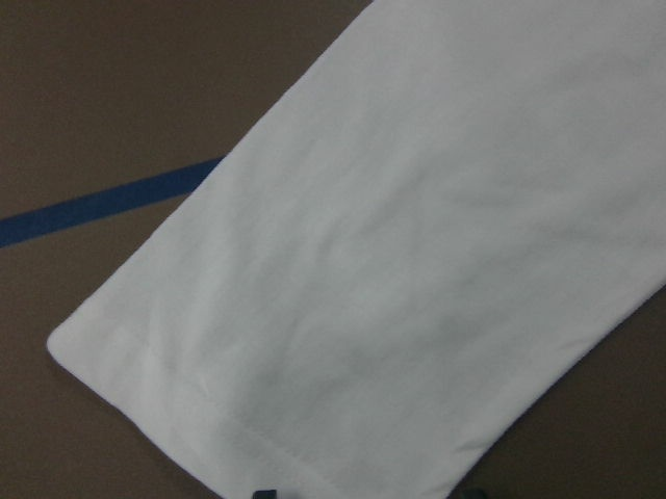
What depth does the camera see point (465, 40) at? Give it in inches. approximately 7.6 in
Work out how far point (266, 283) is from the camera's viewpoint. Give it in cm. approximately 16.8 cm
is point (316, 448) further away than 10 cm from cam yes
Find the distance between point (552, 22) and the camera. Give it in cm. approximately 19.9 cm
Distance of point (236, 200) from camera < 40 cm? yes
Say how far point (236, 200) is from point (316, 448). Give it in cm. approximately 8.9 cm
